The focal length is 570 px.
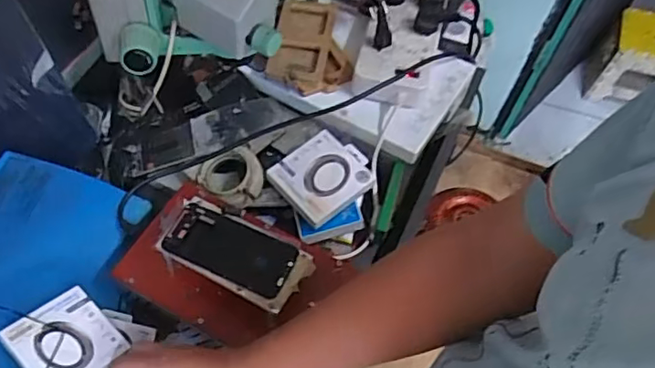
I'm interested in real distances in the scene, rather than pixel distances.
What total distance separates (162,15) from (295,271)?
16.33 inches

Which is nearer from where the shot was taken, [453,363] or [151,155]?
[453,363]

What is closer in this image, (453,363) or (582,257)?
(582,257)

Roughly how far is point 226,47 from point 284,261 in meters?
0.30

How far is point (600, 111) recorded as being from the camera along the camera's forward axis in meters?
2.01

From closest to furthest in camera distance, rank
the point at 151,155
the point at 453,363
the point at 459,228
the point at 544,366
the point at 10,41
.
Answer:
the point at 544,366
the point at 453,363
the point at 459,228
the point at 10,41
the point at 151,155

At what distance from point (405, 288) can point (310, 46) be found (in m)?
0.47

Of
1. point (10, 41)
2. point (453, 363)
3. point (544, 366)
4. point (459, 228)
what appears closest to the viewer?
point (544, 366)

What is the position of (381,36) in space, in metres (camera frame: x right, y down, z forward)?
(0.065, -0.196, 0.828)

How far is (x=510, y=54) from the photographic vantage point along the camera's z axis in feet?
5.18

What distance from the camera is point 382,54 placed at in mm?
845

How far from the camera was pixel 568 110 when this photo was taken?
6.741ft

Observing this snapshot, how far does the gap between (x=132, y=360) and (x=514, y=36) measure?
1270 millimetres

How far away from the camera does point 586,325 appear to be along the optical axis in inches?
10.55

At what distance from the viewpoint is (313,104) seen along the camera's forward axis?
847mm

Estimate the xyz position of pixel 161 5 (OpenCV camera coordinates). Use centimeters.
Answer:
(-22.9, -24.0, 77.9)

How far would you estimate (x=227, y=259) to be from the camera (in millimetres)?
611

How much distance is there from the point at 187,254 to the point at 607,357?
1.482 ft

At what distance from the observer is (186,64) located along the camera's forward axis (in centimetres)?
88.1

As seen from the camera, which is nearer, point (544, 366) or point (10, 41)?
point (544, 366)

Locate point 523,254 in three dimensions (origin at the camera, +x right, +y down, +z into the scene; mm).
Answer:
(146, 56, 468)

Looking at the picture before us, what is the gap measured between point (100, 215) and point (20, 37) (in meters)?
0.24

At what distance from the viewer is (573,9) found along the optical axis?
5.272 ft
